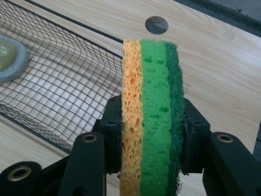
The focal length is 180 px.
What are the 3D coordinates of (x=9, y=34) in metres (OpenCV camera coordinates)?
(-0.236, -0.123, 0.344)

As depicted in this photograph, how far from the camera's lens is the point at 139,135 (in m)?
0.07

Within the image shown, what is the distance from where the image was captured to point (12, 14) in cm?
35.9

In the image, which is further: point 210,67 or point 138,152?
point 210,67

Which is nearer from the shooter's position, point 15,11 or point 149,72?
point 149,72

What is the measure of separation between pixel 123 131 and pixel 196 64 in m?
0.31

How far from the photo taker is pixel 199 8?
1198mm

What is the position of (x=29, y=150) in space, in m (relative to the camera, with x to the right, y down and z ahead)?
(-0.155, 0.081, 0.273)

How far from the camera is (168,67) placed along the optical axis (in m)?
0.08

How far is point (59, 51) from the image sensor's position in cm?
33.6

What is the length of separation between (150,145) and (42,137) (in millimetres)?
182

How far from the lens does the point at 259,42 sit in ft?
1.21

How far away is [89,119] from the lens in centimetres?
29.4

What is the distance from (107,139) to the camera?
75 mm

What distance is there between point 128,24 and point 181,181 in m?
0.31

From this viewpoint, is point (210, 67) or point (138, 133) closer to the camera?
point (138, 133)

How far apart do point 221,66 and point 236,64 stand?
3.4 centimetres

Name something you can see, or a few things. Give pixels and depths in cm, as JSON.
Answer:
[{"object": "layered sponge", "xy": [153, 113], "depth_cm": 7.5}]
